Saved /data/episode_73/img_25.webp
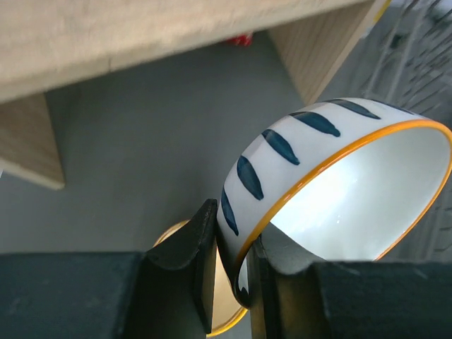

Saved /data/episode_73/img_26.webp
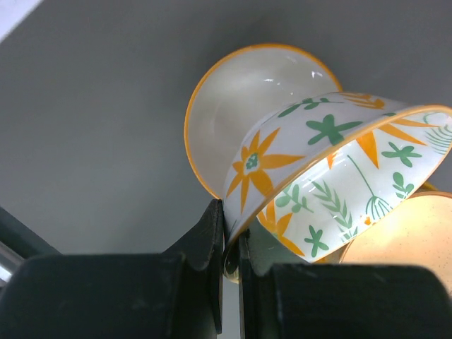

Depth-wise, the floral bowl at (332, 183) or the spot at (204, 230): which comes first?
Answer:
The spot at (204, 230)
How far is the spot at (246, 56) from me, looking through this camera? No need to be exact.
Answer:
171 millimeters
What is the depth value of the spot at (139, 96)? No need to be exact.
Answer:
215 millimeters
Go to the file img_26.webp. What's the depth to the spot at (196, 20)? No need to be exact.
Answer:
209 millimeters
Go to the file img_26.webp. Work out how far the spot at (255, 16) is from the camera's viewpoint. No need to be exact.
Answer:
213 millimeters
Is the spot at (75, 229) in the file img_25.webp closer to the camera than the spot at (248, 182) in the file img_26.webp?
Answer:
No
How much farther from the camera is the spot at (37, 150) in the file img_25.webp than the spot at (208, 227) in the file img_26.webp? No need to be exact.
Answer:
232 millimeters
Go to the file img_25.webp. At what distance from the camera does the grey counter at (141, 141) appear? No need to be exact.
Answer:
401 millimeters
